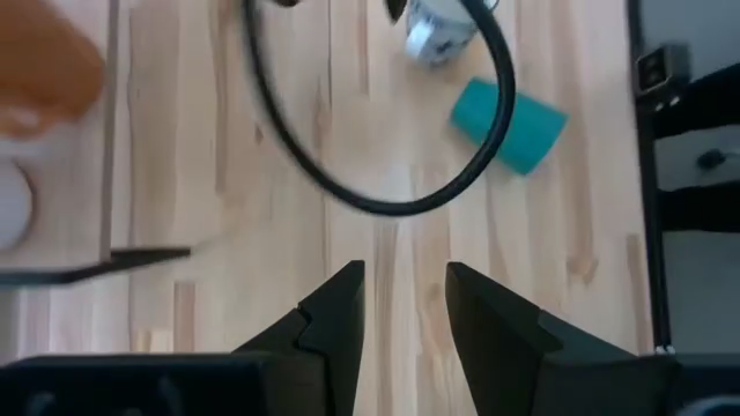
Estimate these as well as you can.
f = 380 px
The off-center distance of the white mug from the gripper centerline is 0.051 m right.
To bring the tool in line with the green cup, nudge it right.
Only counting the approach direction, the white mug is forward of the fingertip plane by 0.285 m.
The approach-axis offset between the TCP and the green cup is 0.277 m.
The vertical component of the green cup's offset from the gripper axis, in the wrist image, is 0.014 m up.
